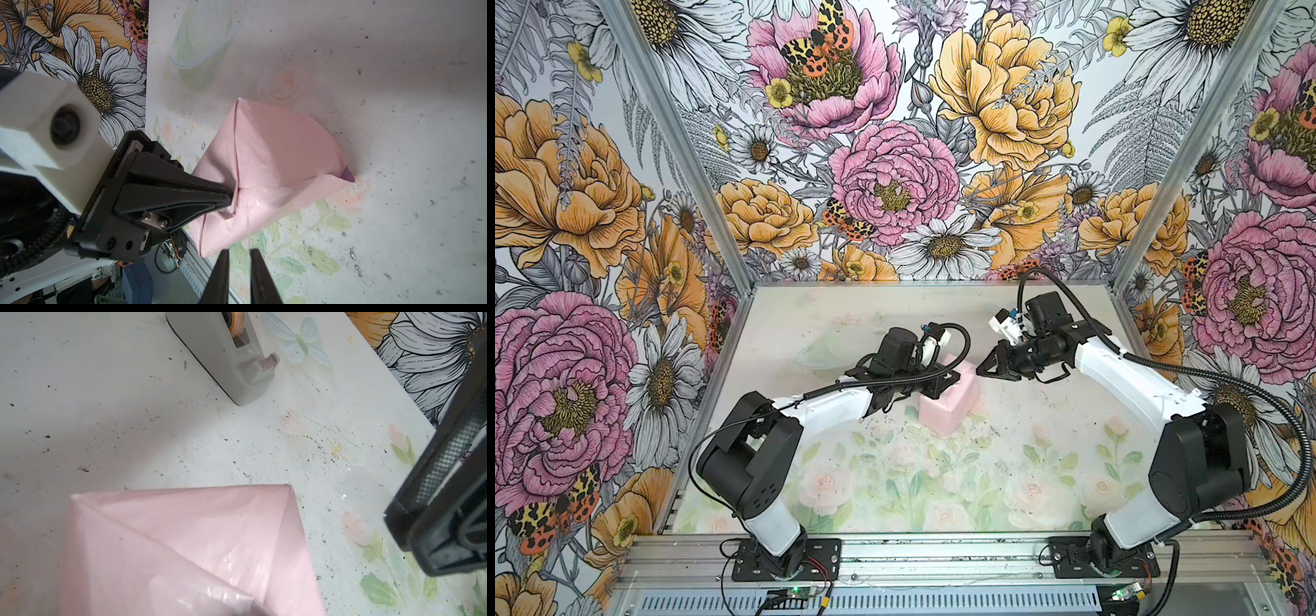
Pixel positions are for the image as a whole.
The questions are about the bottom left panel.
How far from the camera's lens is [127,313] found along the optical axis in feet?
0.996

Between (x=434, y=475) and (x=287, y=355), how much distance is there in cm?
32.1

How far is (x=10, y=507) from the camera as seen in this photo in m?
0.200

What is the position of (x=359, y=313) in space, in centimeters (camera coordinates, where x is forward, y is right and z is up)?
(57.2, 22.8, 27.4)

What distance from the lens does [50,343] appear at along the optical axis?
256 millimetres

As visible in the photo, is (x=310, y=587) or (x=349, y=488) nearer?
(x=310, y=587)

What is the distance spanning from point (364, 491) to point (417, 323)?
0.357 metres

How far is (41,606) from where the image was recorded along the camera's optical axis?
0.608ft

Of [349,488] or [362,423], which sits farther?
[362,423]

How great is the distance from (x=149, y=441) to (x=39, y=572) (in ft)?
0.356

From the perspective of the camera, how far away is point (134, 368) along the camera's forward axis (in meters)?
0.279

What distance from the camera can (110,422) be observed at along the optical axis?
0.819 feet

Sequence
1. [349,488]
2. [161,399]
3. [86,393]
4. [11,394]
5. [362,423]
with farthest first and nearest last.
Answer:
1. [362,423]
2. [349,488]
3. [161,399]
4. [86,393]
5. [11,394]

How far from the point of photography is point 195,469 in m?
0.264

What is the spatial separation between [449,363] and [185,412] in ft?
1.620

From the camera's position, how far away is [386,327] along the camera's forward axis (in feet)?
1.810

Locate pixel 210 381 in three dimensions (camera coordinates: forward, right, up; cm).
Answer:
(31.2, -3.0, 7.6)
